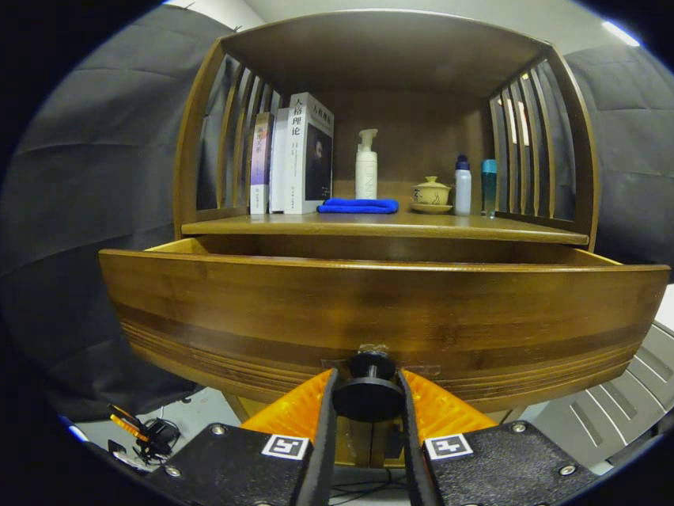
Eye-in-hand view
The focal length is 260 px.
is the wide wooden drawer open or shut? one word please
open
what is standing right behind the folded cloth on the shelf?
a white pump bottle
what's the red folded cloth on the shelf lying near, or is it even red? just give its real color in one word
blue
The spot at (213, 238) nearer to the lens than the teacup seen at (432, 193)? Return a boolean.
True
quick check: the spot at (525, 283) or the cloth seen at (358, 205) closer to cam?
The spot at (525, 283)
Which has the lower depth value, the spot seen at (526, 233) or the spot seen at (384, 316)?
The spot seen at (384, 316)
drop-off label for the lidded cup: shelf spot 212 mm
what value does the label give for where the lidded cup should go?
212 mm
I'd like to know the distance between the spot at (214, 357) and the teacup seen at (432, 193).
44.8 cm
